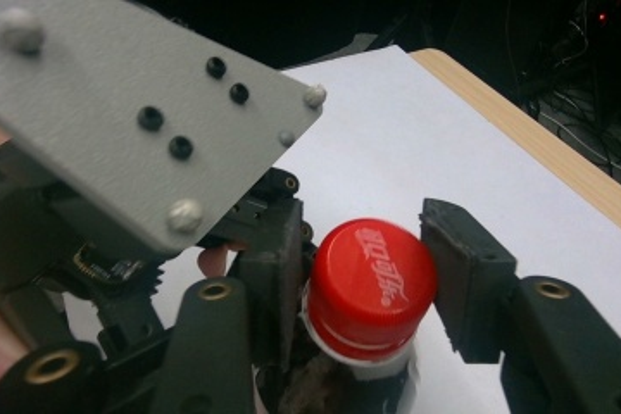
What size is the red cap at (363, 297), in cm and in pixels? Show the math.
Actual size ≈ 3.9 cm
Opposite edges: (336, 352), (398, 229)
Size in pixels = √((398 - 336)² + (352 - 229)²) = 138 px
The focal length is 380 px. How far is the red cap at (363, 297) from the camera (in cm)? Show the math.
Distance = focal length · actual size / size in pixels = 380 · 3.9 / 138 = 10.7 cm
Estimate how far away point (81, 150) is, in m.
0.050
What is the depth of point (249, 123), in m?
0.069
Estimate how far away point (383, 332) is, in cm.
9.4
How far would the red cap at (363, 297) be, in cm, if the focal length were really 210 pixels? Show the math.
Distance = focal length · actual size / size in pixels = 210 · 3.9 / 138 = 5.9 cm
